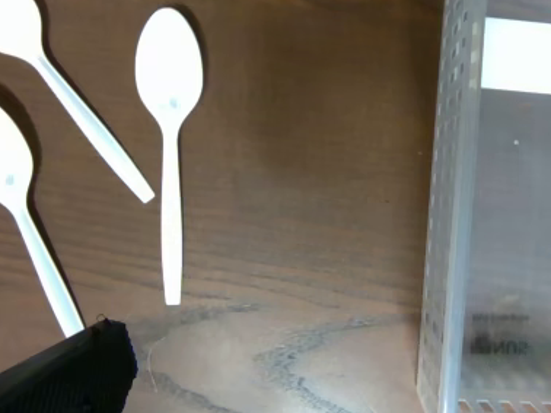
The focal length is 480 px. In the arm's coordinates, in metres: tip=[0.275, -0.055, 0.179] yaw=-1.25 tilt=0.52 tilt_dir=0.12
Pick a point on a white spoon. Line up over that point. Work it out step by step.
White spoon: at (171, 79)
Where the gripper would land: (308, 251)
Offset right in the picture ≈ -0.082 m
Offset up in the picture ≈ 0.100 m
Picture right, in the arm's axes = (cos(yaw), sin(yaw)) = (cos(-1.25), sin(-1.25)) = (0.315, -0.949)
Picture up, in the arm's axes = (-sin(yaw), cos(yaw)) = (0.949, 0.315)
Move = offset right · picture right + offset up · picture up = -0.082 · (0.315, -0.949) + 0.100 · (0.949, 0.315) = (0.069, 0.109) m
Target = tip + move = (0.275, -0.055) + (0.069, 0.109) = (0.344, 0.054) m
Length of the move = √(0.069² + 0.109²) = 0.129 m
Lined up to begin with (within 0.02 m)? 0.129 ≥ 0.02, so no
